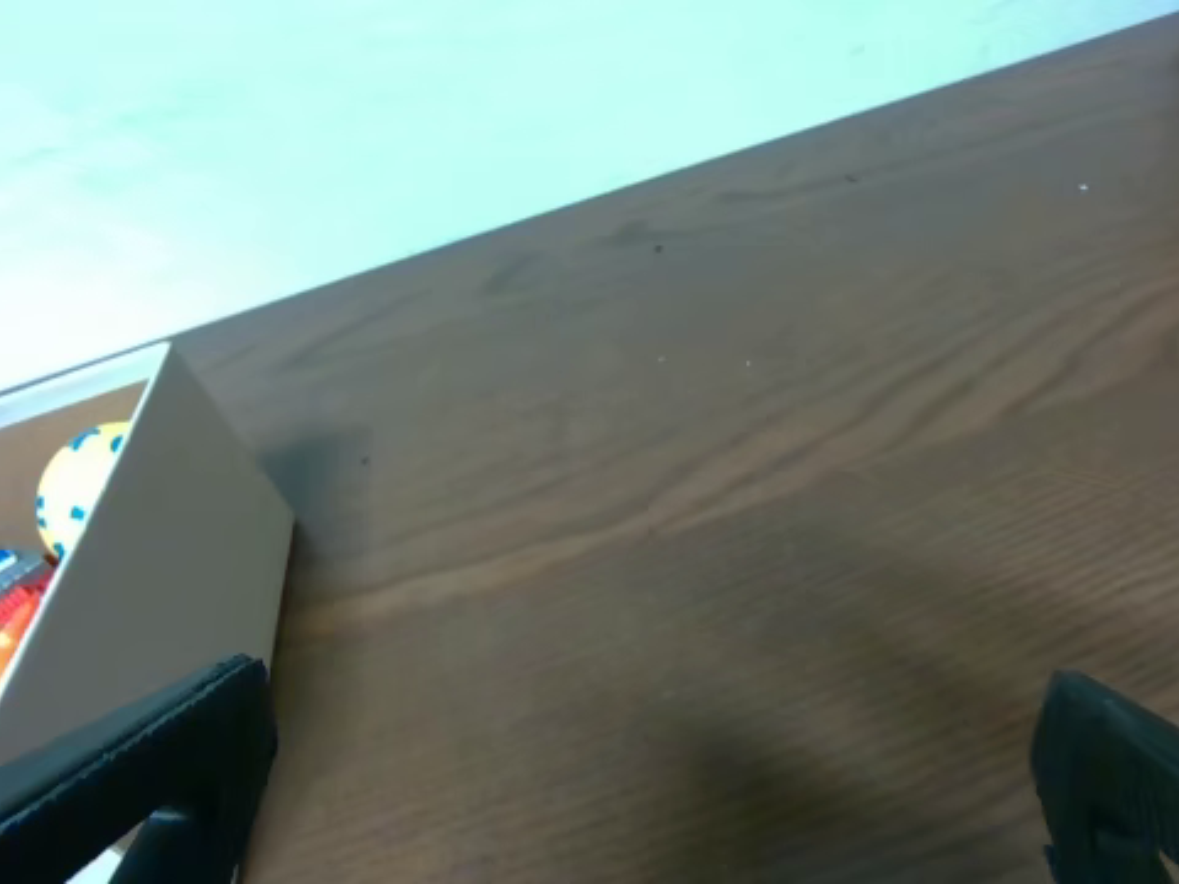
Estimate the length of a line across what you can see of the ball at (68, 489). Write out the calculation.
Physical span ≈ 4.5 cm
Opposite edges: (44, 541), (98, 426)
Span in pixels = √((98 - 44)² + (541 - 426)²) = 127 px
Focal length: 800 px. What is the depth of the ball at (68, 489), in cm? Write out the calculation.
Distance = focal length × physical span / span in pixels = 800 × 4.5 / 127 = 28.3 cm
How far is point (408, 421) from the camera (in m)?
0.418
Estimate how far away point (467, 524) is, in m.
0.346
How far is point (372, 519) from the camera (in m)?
0.363
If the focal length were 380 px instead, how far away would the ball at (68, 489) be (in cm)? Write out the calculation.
Distance = focal length × physical span / span in pixels = 380 × 4.5 / 127 = 13.5 cm
